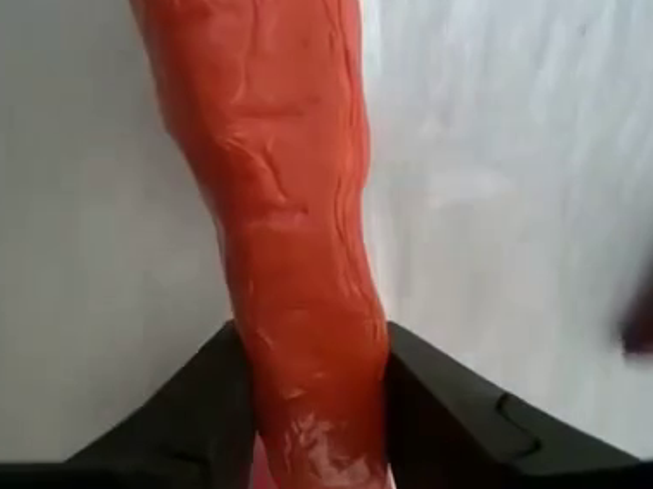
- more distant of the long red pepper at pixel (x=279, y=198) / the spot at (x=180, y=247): spot at (x=180, y=247)
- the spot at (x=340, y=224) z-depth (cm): 8.4
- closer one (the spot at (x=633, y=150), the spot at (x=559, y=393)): spot at (x=633, y=150)
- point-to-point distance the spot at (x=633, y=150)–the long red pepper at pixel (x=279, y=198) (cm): 13.1
